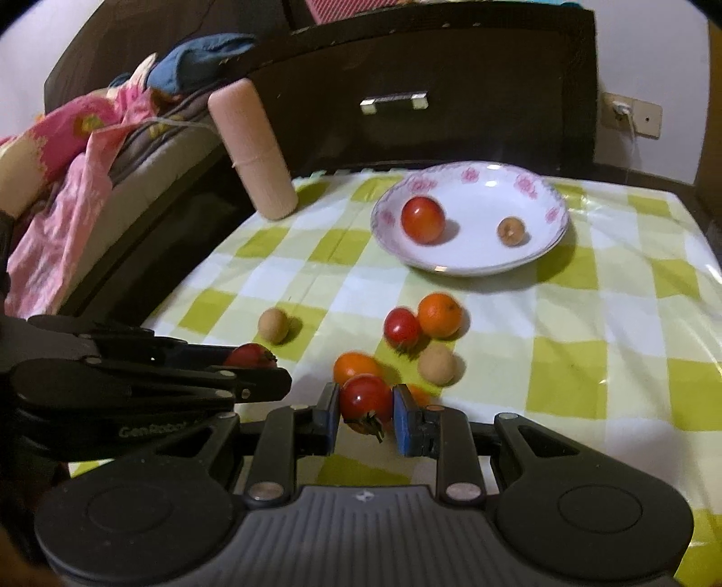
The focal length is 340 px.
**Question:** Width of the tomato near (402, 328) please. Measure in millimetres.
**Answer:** 29 millimetres

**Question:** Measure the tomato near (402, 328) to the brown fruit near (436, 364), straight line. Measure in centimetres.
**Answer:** 4 centimetres

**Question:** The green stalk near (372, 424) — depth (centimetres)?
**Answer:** 13 centimetres

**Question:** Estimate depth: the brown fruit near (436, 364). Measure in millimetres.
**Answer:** 208 millimetres

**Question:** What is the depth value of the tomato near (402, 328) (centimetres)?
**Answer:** 23 centimetres

